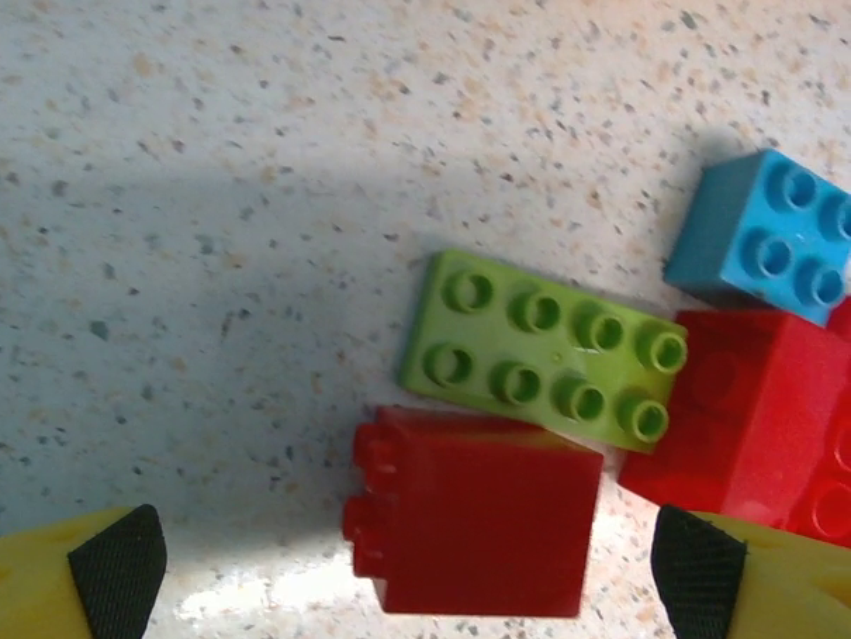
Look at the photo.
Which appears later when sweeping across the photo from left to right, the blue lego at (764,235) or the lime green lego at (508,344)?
The blue lego.
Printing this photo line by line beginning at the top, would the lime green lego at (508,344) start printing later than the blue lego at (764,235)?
Yes.
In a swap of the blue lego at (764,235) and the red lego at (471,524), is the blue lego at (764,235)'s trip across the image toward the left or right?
Left.
